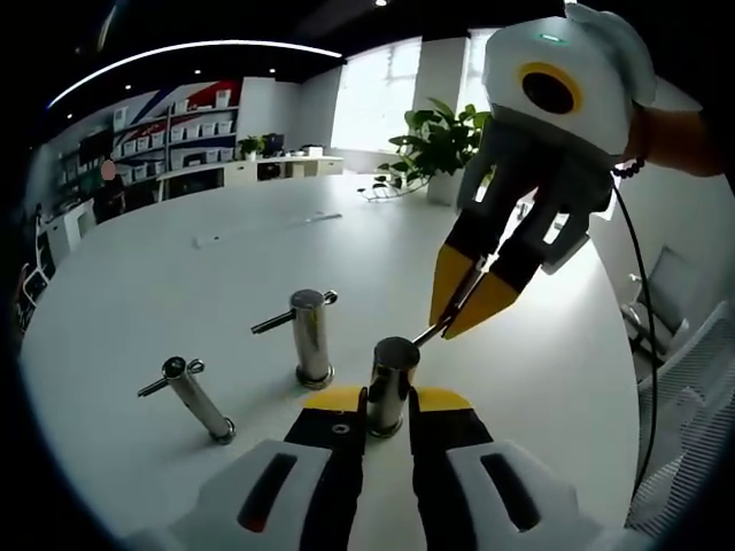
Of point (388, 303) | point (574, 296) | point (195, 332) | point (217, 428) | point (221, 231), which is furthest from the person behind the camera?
point (221, 231)

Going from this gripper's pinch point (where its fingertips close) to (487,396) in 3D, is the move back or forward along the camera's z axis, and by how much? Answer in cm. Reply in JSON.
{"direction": "forward", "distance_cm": 3.9}

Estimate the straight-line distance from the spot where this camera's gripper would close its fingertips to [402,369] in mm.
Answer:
30

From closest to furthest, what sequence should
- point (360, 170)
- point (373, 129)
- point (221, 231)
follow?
1. point (221, 231)
2. point (373, 129)
3. point (360, 170)

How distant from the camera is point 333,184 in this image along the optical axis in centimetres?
86.1

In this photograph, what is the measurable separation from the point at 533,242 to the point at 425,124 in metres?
0.77

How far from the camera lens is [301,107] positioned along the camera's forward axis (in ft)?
13.89

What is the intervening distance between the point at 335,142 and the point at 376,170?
120.5 centimetres

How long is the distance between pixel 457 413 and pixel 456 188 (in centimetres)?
75.4

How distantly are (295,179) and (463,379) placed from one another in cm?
99.4

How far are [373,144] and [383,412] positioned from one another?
3.80m

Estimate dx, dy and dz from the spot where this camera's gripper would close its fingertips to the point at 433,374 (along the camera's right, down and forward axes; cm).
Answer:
(3.5, 1.3, 5.6)

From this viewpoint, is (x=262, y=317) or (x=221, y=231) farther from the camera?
(x=221, y=231)

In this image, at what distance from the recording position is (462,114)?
62.0cm

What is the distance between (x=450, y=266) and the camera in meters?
0.13

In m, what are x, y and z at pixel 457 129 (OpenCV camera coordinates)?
(0.237, -0.475, 0.637)

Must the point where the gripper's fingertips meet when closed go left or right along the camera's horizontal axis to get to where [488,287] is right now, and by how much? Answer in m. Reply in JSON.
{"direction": "right", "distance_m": 0.049}

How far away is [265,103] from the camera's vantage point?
148.43 inches

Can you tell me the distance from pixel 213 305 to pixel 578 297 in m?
0.52

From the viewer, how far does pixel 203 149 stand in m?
3.35

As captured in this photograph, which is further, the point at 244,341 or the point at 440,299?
the point at 244,341

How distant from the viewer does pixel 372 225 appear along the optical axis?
456mm

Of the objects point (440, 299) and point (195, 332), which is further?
point (195, 332)

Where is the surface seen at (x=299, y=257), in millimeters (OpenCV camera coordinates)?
(-110, -29, 309)

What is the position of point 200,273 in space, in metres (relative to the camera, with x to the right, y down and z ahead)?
(-0.227, -0.007, 0.242)

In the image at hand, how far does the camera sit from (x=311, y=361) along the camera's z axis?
13.8 cm

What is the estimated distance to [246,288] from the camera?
233mm
